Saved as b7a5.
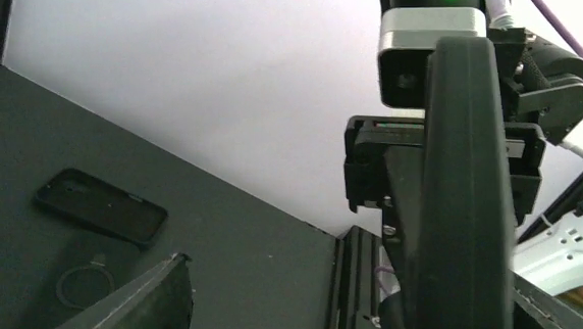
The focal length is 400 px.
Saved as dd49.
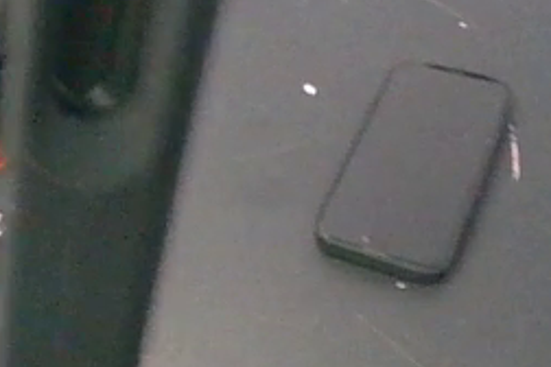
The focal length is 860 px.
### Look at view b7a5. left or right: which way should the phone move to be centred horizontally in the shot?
right

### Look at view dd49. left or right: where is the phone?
right

